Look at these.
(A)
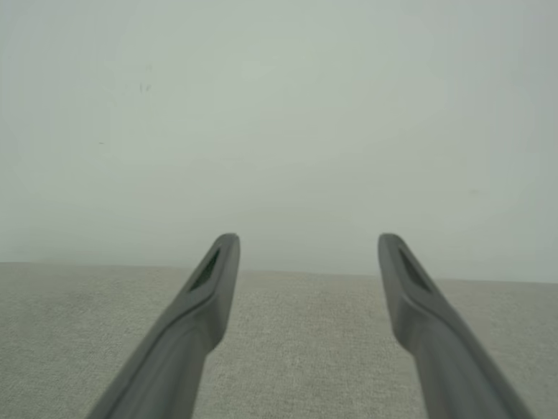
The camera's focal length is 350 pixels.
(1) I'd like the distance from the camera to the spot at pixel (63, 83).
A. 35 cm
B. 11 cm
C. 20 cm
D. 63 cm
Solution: D. 63 cm
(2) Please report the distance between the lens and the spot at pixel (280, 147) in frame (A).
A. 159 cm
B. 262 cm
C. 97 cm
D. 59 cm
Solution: D. 59 cm
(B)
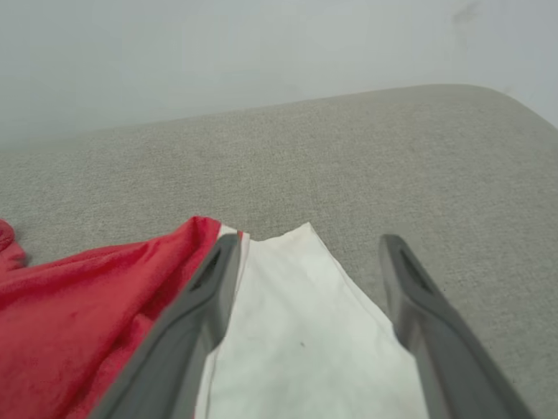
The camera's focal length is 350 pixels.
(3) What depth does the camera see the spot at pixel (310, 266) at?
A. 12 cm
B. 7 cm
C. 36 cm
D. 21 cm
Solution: D. 21 cm
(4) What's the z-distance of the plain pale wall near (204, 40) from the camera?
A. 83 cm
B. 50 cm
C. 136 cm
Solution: B. 50 cm
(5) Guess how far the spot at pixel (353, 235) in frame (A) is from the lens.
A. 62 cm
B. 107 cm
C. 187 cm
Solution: A. 62 cm
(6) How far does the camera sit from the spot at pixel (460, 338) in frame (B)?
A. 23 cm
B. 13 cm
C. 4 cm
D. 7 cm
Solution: D. 7 cm
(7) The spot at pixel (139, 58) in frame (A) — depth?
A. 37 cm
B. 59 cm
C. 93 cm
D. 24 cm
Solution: B. 59 cm
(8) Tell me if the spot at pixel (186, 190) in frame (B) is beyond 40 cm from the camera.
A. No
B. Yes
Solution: A. No
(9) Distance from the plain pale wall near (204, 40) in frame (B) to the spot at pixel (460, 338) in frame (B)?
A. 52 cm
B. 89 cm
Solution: A. 52 cm
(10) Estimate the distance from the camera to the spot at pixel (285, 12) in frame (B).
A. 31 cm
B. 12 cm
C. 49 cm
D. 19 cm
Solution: C. 49 cm
